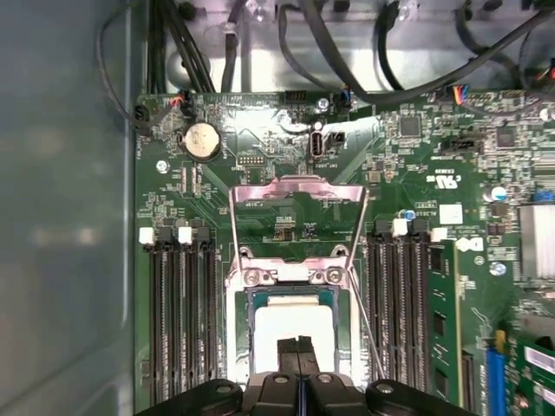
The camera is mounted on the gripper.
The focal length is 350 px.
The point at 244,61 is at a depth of 22.0 centimeters.
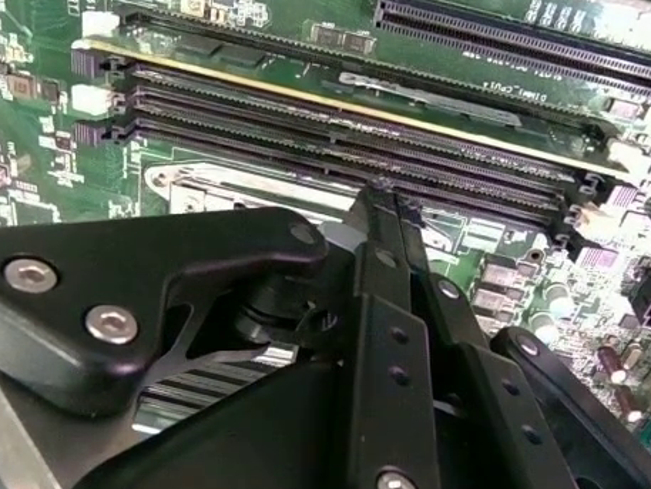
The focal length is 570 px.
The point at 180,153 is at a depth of 18.2 centimeters.
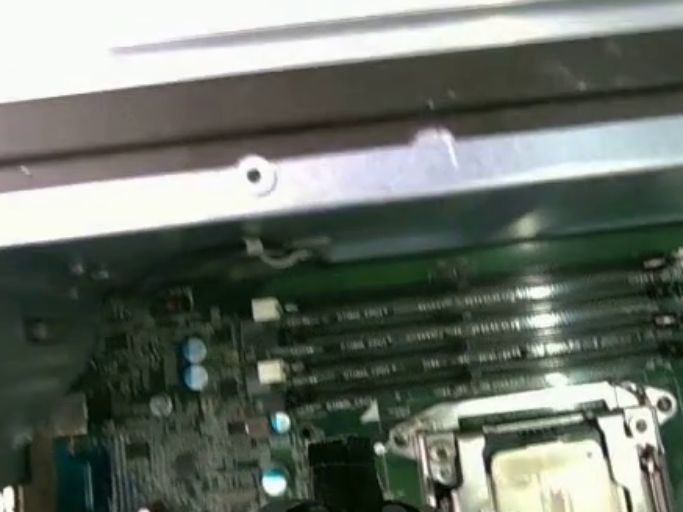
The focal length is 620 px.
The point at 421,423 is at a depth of 21.9 centimeters.
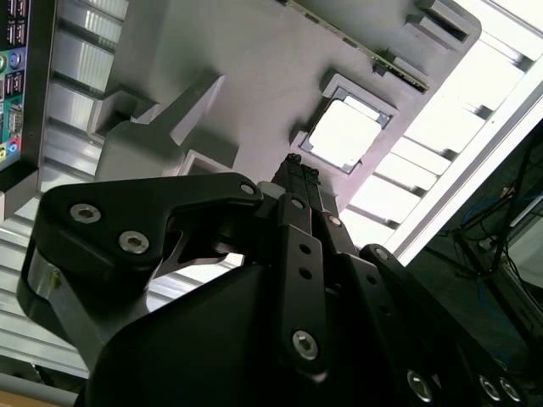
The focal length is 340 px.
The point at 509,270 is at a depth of 101.4 centimeters.
